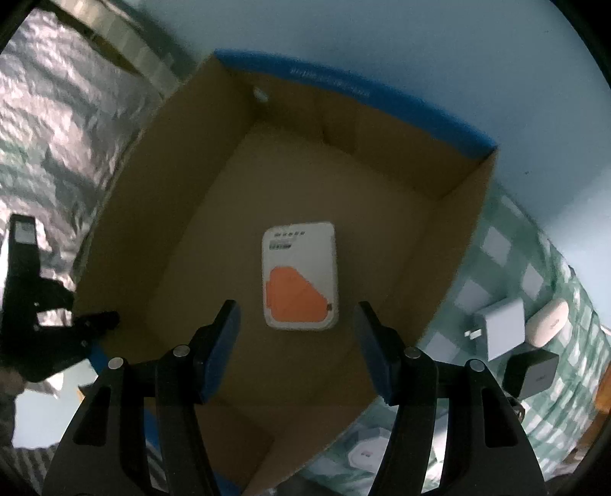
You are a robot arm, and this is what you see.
- Can the camera see the cardboard box right now?
- Yep.
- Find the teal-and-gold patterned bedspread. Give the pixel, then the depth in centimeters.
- I can't spot any teal-and-gold patterned bedspread.
